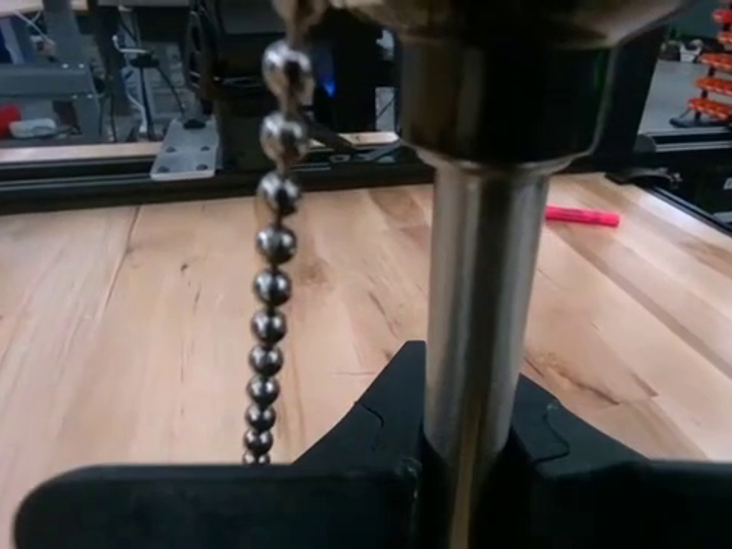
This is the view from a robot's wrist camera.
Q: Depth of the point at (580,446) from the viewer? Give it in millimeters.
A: The camera is 60 mm from the point at (580,446).
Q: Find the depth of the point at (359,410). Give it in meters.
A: Depth: 0.071 m.
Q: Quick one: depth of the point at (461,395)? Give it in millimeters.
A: 62 mm or so.
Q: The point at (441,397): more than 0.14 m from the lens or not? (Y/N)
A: N
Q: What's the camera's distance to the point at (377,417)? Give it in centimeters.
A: It's roughly 7.0 cm from the lens.
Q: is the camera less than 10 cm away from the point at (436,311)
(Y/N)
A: Y
